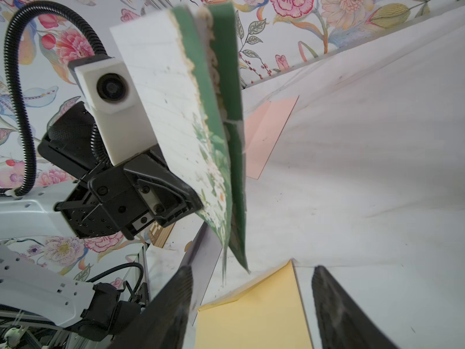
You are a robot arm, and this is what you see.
- range to the yellow envelope at pixel column 256, row 318 from gripper tips (metres): 0.232
